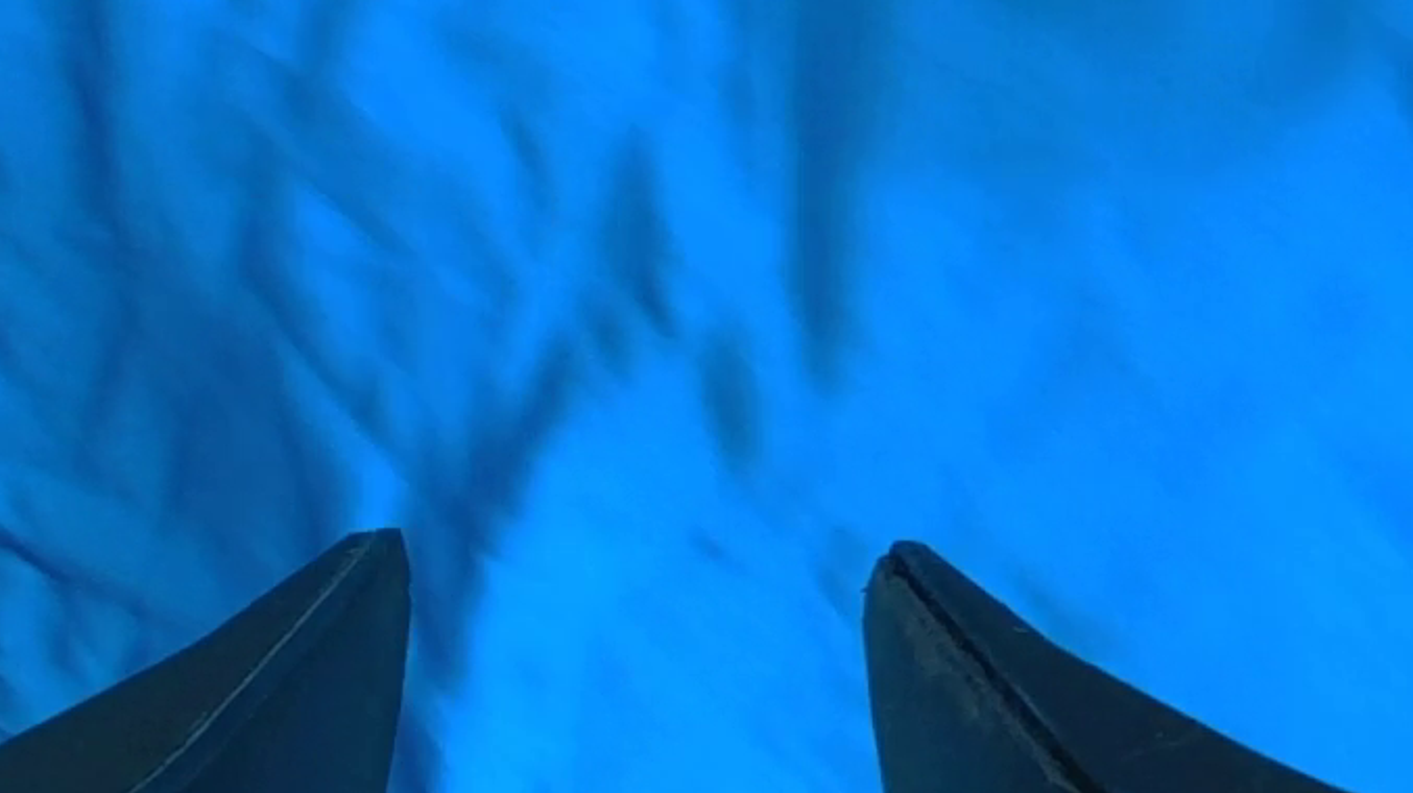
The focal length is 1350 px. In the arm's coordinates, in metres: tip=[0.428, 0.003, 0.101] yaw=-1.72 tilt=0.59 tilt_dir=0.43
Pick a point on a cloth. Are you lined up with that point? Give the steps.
Cloth: pixel (664, 126)
Where the gripper would land: (808, 328)
Gap right in the picture ≈ -0.024 m
Gap up in the picture ≈ 0.032 m
Picture right, in the arm's axes = (cos(yaw), sin(yaw)) = (cos(-1.72), sin(-1.72)) = (-0.149, -0.989)
Picture up, in the arm's axes = (-sin(yaw), cos(yaw)) = (0.989, -0.149)
Move = gap right × picture right + gap up × picture up = -0.024 × (-0.149, -0.989) + 0.032 × (0.989, -0.149) = (0.035, 0.019) m
Goal = tip + move = (0.428, 0.003) + (0.035, 0.019) = (0.463, 0.022) m
Length of the move = √(0.035² + 0.019²) = 0.040 m
Lined up (within 0.02 m)? 0.040 ≥ 0.02, so no
